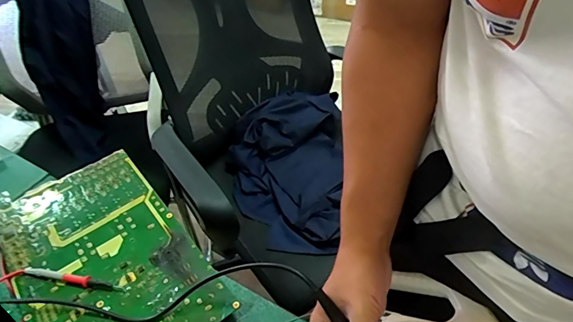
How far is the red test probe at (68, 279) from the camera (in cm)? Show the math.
Endpoints: (24, 271), (124, 289)
Physical span ≈ 11.9 cm
Span in pixels = √((124 − 24)² + (289 − 271)²) = 102 px
Focal length ≈ 410 px
Depth = focal length × physical span ÷ span in pixels = 410 × 11.9 ÷ 102 = 47.8 cm
